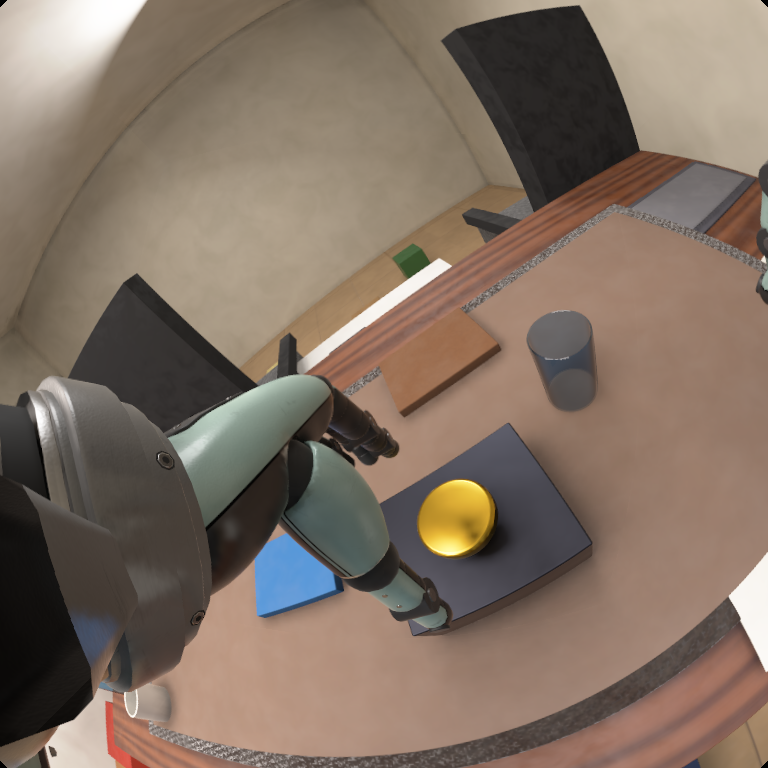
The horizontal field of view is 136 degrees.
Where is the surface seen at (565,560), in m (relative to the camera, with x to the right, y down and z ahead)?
(0.140, 0.136, 0.197)

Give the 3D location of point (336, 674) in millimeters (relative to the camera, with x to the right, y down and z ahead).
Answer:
(-56, 343, 271)

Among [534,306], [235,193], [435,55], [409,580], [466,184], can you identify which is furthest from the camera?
[466,184]

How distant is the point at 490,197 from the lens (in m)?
2.852

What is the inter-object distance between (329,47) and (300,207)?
1.821m

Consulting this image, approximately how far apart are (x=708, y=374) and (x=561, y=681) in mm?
353

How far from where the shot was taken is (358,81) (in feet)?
7.253

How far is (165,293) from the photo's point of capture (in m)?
2.971

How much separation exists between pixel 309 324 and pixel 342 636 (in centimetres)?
313.7

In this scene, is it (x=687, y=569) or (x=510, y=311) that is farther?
(x=510, y=311)

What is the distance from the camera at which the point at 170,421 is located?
0.904 m

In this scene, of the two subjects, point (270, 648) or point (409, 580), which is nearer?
point (409, 580)

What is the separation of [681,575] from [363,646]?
1.103 feet

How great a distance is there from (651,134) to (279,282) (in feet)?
11.510

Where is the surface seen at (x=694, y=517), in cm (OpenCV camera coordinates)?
(28.5, 12.3, 18.1)

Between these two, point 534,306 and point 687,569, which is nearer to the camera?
point 687,569

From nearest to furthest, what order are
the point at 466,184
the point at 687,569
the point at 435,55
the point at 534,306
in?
the point at 687,569 < the point at 534,306 < the point at 435,55 < the point at 466,184

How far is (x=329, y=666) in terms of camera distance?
0.282 m

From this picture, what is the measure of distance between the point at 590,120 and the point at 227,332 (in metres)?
3.765

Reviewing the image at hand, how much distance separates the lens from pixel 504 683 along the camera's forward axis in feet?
0.624

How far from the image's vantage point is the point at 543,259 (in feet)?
1.746

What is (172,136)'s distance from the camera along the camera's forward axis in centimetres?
205.2

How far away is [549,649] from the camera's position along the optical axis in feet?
0.632
